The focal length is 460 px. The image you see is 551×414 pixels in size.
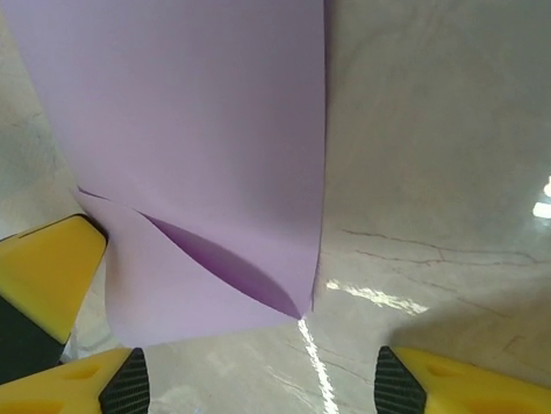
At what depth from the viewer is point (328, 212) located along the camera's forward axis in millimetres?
84

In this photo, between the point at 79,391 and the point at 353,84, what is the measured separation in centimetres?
6.3

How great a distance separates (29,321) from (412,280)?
112 mm

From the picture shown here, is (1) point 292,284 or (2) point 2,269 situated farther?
(2) point 2,269

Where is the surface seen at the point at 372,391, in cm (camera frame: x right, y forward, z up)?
(2.2, 10.6, -4.2)

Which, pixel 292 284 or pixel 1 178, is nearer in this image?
pixel 292 284

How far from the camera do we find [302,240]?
9.3 centimetres

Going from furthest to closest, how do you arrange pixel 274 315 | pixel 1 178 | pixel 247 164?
1. pixel 1 178
2. pixel 274 315
3. pixel 247 164

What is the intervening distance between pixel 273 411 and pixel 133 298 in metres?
0.072

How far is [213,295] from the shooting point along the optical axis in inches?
5.23

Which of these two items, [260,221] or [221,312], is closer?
[260,221]

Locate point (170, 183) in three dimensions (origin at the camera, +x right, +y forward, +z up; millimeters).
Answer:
(-27, 116, 6)

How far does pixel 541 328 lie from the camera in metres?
0.068

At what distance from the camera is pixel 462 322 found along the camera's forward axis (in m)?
0.078

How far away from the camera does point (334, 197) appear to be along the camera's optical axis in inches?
3.20

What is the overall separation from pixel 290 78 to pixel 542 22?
1.41 inches

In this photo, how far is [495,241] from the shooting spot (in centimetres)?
6.6

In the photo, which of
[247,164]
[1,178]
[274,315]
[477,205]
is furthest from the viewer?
[1,178]

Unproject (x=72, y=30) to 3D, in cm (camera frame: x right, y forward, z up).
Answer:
(-5.0, 10.8, 4.3)

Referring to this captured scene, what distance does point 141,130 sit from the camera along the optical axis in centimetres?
11.1

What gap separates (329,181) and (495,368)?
1.64 inches

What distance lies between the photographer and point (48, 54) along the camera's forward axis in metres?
0.122

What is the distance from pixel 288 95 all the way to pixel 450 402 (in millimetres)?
53
